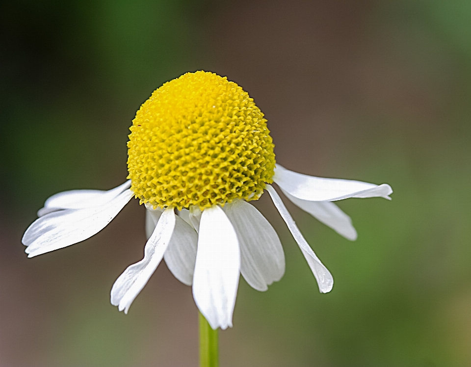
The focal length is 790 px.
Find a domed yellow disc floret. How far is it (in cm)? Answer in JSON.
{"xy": [199, 144], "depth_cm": 4.5}
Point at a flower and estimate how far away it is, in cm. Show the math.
Location: (201, 197)
Edges: (39, 209), (390, 192)
Size in pixels = sqrt((390 - 39)^2 + (209 - 192)^2) = 351 px
Physical size ≈ 2.1 cm
Depth = focal length * physical size / size in pixels = 790 * 2.1 / 351 = 4.7 cm
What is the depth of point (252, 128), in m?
0.047
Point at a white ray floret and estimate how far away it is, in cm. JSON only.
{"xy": [216, 268], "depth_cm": 4.2}
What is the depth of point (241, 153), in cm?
4.6
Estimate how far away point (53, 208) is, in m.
0.053
